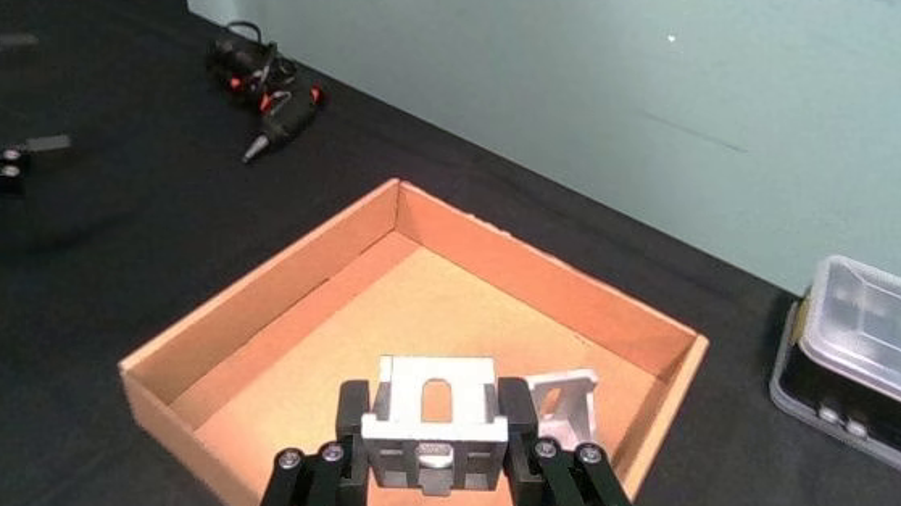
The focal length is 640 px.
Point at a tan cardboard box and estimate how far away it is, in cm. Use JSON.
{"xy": [403, 274], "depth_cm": 39.4}
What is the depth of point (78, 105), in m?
0.528
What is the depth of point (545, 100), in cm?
78.7
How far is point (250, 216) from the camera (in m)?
0.430
